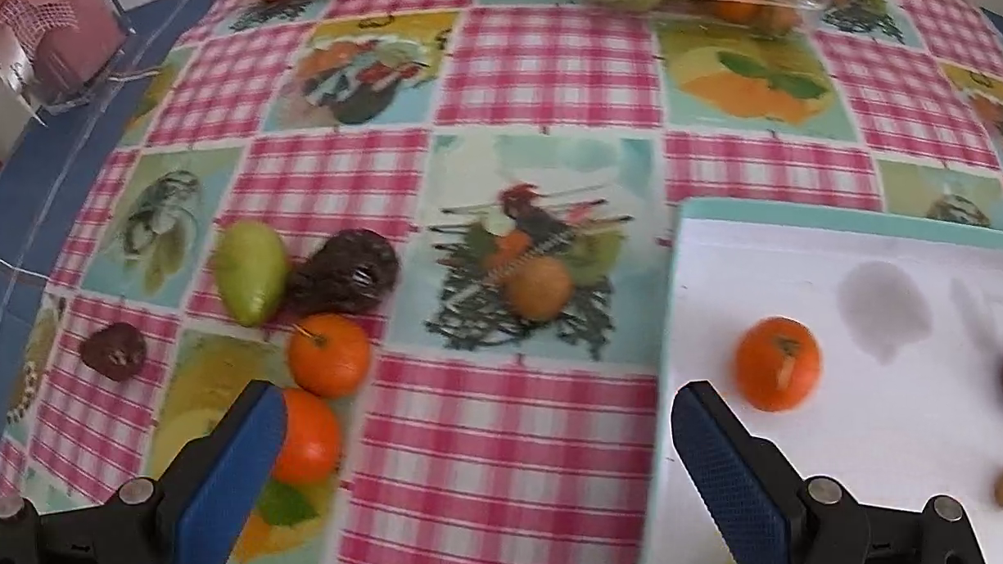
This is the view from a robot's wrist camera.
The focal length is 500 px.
Measuring horizontal pixel position from the image's left edge, is the small brown fruit at column 539, row 289 nearer to that edge than the wrinkled dark fruit at column 353, row 270?
no

After rotating the image 180 degrees, does the small brown fruit at column 539, row 289 appear to the left of the wrinkled dark fruit at column 353, row 270?
yes

